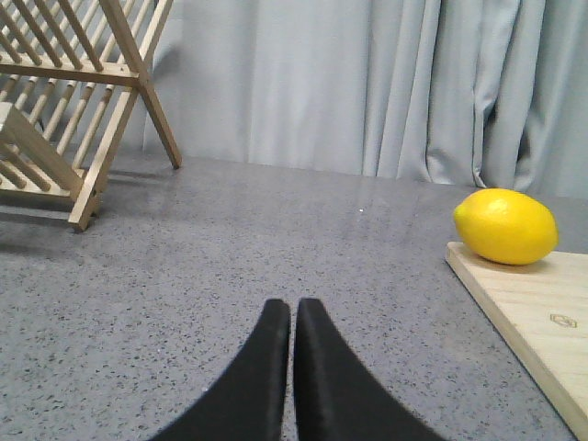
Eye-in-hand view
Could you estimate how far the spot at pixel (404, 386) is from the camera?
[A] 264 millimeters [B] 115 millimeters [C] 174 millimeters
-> [A] 264 millimeters
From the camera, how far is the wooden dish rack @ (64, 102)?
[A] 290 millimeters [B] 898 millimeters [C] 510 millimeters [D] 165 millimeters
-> [C] 510 millimeters
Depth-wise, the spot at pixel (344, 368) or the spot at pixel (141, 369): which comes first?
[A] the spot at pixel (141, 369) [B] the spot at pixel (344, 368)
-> [B] the spot at pixel (344, 368)
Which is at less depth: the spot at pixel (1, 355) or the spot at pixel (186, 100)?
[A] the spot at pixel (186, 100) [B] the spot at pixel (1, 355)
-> [B] the spot at pixel (1, 355)
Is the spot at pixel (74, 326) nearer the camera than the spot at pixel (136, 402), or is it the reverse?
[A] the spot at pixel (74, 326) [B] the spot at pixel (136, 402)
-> [B] the spot at pixel (136, 402)
